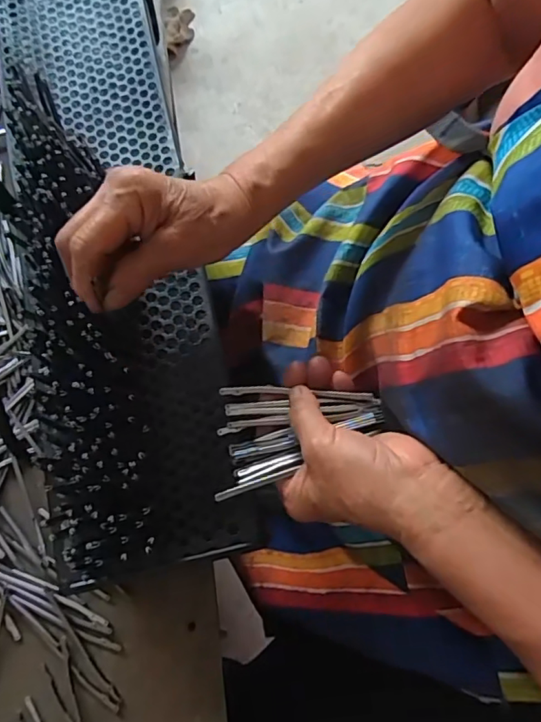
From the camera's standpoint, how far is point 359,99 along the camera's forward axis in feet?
1.063

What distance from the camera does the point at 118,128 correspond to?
0.448 m

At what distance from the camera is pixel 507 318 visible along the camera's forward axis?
27.3 cm

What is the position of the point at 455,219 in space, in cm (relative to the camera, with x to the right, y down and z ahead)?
(10.7, -8.3, 30.5)

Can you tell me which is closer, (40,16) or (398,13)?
(398,13)

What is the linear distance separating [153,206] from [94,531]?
0.201 metres

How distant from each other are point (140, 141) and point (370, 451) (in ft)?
1.089

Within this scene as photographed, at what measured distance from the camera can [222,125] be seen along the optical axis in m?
1.131

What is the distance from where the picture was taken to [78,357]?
345 mm

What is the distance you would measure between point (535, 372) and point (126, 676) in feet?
1.214

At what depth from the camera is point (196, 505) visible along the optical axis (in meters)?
0.373

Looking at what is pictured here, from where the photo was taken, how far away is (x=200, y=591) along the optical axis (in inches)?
17.08

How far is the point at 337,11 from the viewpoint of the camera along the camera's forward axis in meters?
1.240

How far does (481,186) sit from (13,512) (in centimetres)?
43.6

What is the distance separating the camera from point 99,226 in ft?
0.938

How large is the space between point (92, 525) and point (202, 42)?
48.04 inches

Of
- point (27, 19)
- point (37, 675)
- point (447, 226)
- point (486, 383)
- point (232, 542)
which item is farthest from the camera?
point (27, 19)

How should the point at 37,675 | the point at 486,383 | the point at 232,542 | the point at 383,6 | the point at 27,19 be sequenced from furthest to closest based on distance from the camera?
the point at 383,6 > the point at 27,19 > the point at 37,675 > the point at 232,542 > the point at 486,383

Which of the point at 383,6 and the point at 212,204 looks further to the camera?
the point at 383,6

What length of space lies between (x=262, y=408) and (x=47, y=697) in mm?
285

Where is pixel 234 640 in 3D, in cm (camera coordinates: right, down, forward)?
(-6.2, 46.8, 88.8)

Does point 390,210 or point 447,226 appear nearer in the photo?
point 447,226

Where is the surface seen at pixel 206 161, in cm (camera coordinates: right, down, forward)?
(-14.1, -44.0, 111.6)
